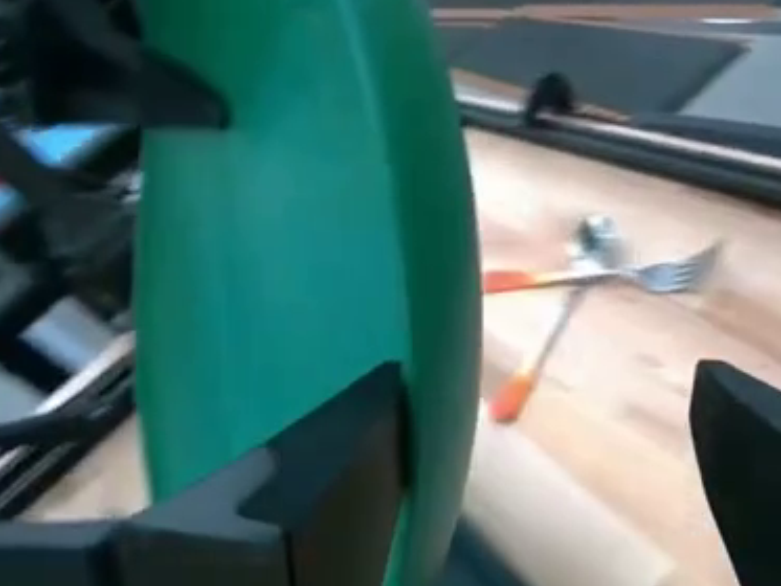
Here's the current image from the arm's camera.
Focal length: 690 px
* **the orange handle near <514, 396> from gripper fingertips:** 331 mm.
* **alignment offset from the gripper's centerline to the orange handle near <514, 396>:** 3 mm right / 168 mm down.
